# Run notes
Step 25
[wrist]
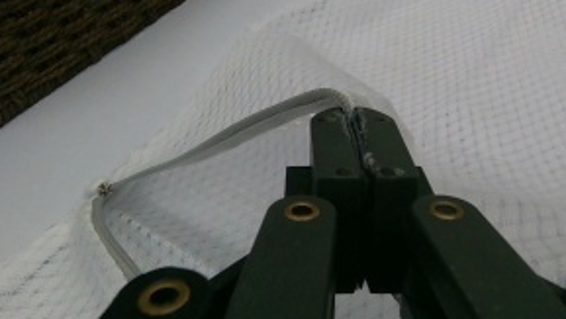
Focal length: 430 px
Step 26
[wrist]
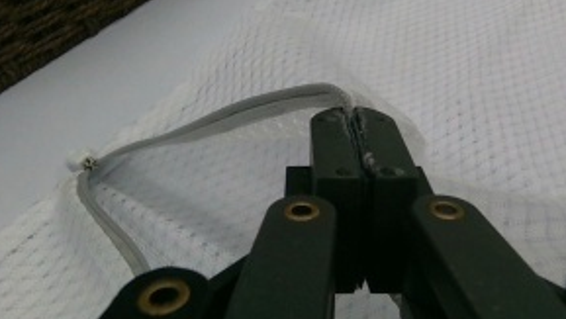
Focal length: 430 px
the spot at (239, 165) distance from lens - 19 cm.
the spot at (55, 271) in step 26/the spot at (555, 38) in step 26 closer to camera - The spot at (55, 271) in step 26.
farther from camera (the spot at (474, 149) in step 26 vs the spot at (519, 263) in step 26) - The spot at (474, 149) in step 26.
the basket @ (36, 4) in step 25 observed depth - 25 cm.
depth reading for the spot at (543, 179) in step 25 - 18 cm.
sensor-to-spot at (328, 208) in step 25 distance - 7 cm.
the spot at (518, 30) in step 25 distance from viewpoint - 25 cm.
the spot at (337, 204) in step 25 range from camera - 8 cm.
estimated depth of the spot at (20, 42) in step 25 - 26 cm.
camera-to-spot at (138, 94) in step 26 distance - 24 cm.
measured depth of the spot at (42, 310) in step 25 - 18 cm.
